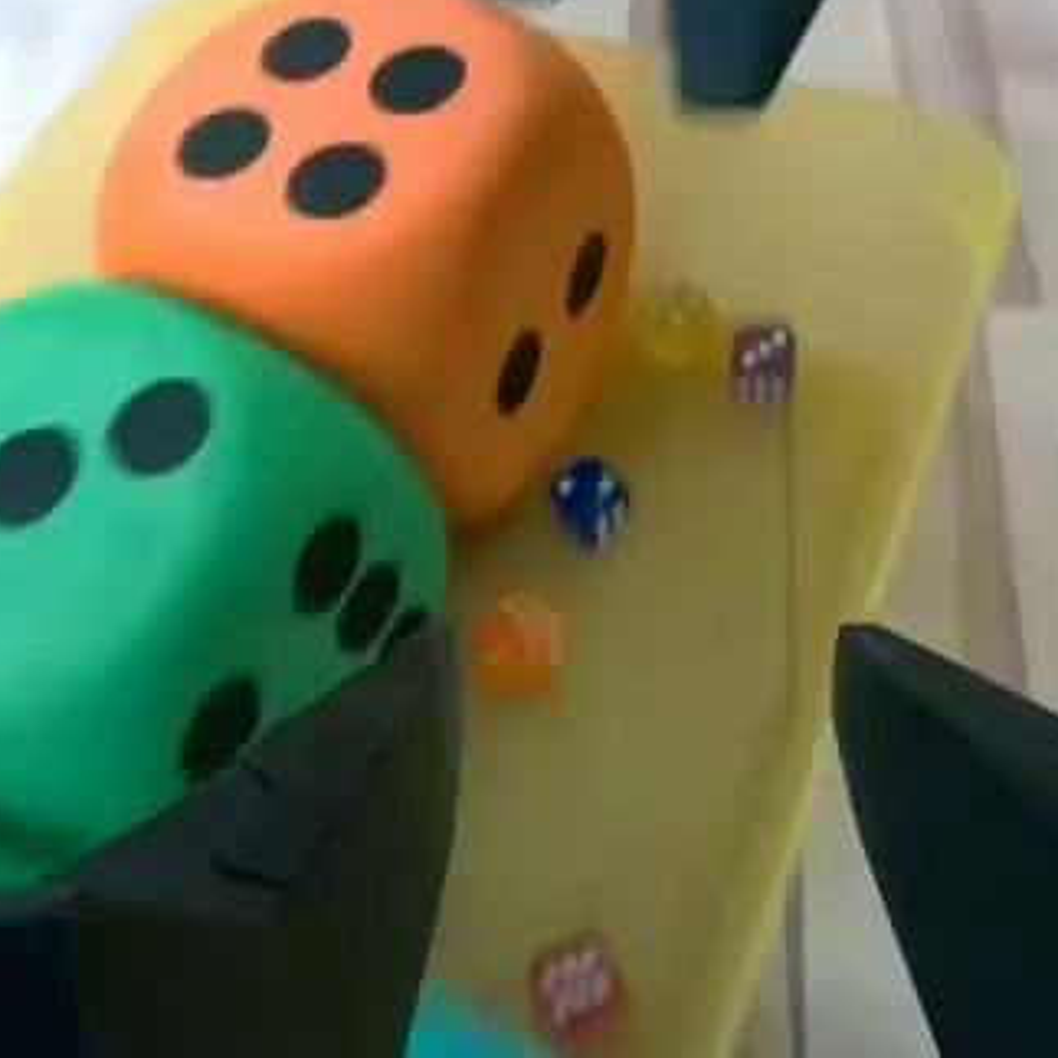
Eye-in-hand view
(1) In the wrist camera image, does the yellow tray at 699,715 need to be moved right or left to be at the orange die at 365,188?
Solution: Left
(2) Can you tell me if the orange die is narrow enough for a gripper that opens to 70 mm? (yes/no)
Solution: No
(3) Direction in the image for moving the orange die to the yellow tray at 699,715? Answer up or down.
Solution: Down
